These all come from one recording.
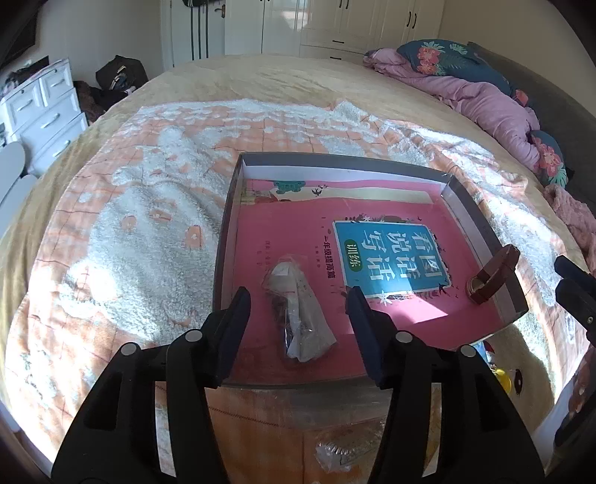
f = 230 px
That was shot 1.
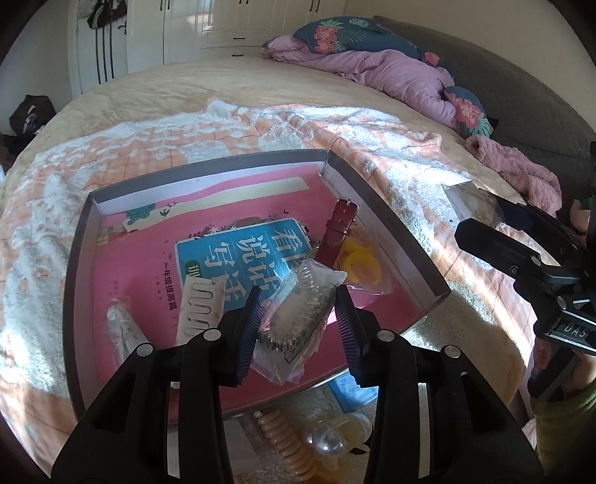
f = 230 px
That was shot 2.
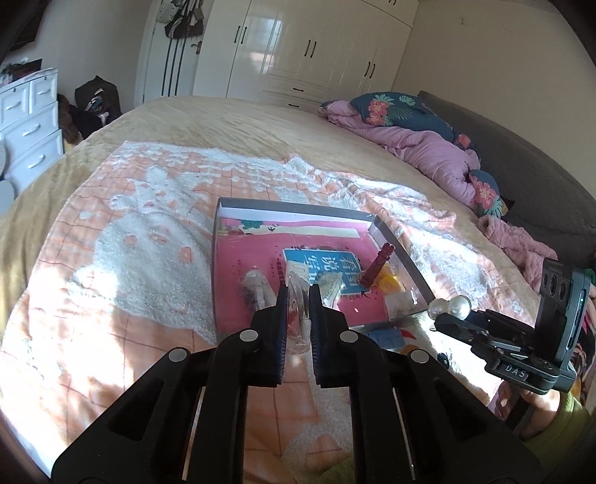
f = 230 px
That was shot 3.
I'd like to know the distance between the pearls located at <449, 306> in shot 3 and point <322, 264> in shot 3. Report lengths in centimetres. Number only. 19.3
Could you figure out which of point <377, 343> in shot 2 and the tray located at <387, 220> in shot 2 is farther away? tray located at <387, 220> in shot 2
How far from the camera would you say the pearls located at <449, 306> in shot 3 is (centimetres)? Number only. 16.7
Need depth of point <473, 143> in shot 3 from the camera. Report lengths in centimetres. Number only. 111.3
